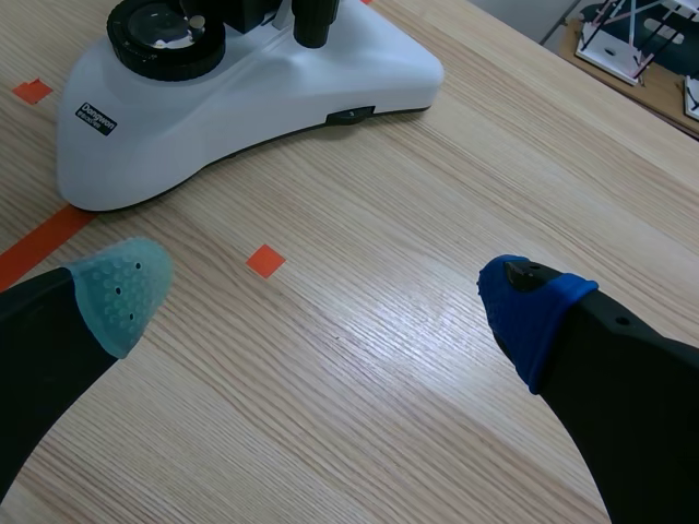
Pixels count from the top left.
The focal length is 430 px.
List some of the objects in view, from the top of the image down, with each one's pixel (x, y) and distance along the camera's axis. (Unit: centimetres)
- white metal stand: [626, 61], 106.1 cm
- white microscope: [175, 88], 24.4 cm
- orange tape piece: [33, 92], 30.4 cm
- orange tape piece: [32, 249], 25.8 cm
- orange tape piece: [264, 261], 28.7 cm

